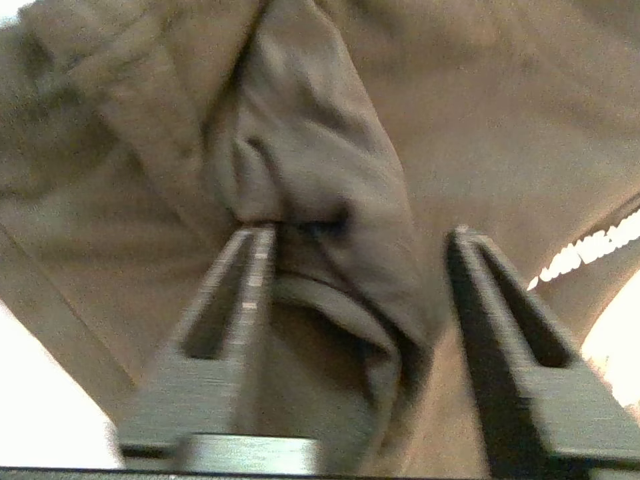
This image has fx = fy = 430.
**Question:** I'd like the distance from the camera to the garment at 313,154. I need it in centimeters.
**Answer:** 10.7 cm.

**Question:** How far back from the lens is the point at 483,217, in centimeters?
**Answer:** 12.6 cm.

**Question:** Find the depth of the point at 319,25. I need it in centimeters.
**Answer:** 10.9 cm.

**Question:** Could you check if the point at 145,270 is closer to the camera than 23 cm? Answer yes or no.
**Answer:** Yes.

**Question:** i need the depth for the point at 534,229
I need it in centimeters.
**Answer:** 13.1 cm.

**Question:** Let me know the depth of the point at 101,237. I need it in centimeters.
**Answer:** 11.6 cm.

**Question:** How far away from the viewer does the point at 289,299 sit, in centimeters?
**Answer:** 10.9 cm.

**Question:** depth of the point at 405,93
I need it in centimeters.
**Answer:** 11.9 cm.

